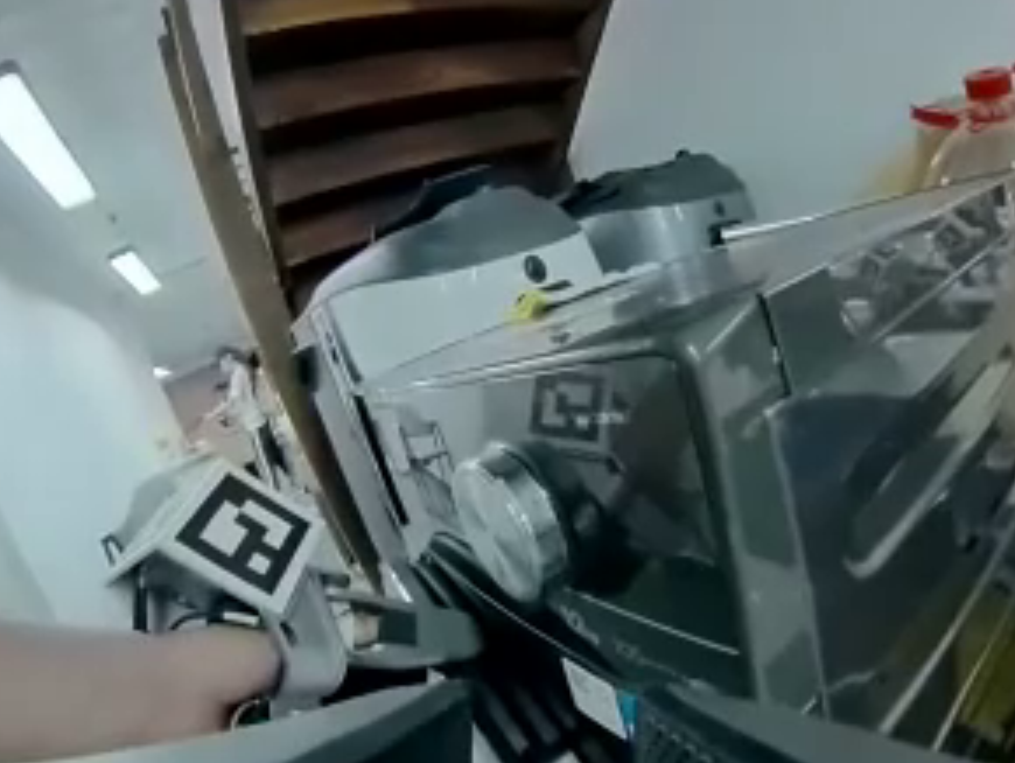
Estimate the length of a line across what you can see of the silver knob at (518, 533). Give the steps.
Actual size ≈ 5.6 cm
Edge pixels: (469, 463), (553, 583)
Size in the image = √((553 - 469)² + (583 - 463)²) = 146 px
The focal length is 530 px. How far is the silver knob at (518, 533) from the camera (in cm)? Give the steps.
Depth = focal length × actual size / size in the image = 530 × 5.6 / 146 = 20.3 cm
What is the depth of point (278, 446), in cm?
429.8
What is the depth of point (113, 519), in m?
2.394
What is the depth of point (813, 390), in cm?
14.1
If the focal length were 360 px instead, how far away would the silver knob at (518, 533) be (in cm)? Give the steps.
Depth = focal length × actual size / size in the image = 360 × 5.6 / 146 = 13.8 cm
